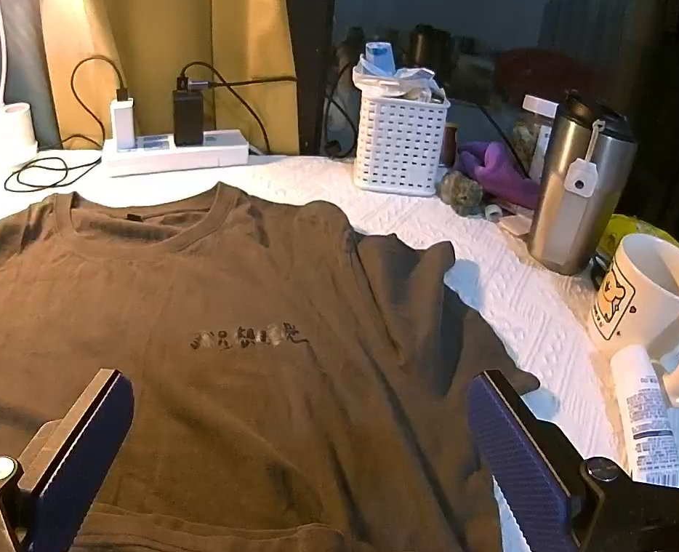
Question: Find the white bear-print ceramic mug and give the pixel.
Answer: 650,308

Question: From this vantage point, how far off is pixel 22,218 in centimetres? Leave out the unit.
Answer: 35.7

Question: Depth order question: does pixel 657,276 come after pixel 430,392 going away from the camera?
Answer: yes

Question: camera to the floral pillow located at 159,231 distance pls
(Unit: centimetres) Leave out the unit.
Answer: floral pillow not visible

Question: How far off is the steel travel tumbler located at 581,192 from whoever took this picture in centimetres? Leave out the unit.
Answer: 34.9

